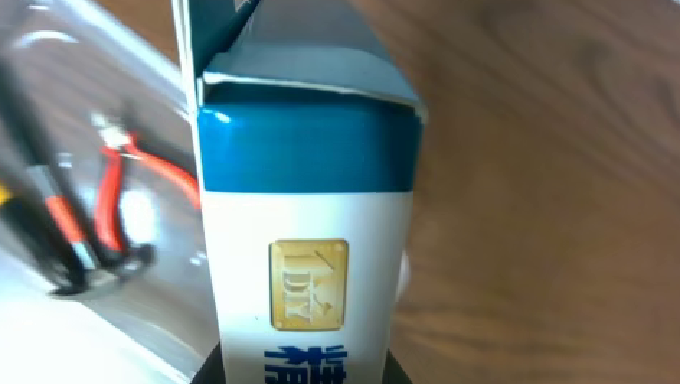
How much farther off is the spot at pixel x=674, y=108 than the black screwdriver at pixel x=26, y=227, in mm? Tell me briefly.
119 mm, approximately.

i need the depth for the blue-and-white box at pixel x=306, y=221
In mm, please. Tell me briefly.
Approximately 47 mm.

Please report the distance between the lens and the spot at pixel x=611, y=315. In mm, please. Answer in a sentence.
It's about 417 mm away.

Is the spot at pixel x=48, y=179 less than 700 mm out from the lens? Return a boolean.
True

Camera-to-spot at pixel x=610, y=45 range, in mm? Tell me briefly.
Around 415 mm.

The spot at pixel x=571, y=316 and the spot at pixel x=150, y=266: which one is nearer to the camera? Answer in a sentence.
The spot at pixel x=150, y=266 is in front.

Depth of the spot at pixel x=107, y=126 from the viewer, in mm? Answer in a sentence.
The depth is 326 mm.

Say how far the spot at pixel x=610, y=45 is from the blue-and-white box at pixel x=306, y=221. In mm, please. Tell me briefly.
451 mm or so.

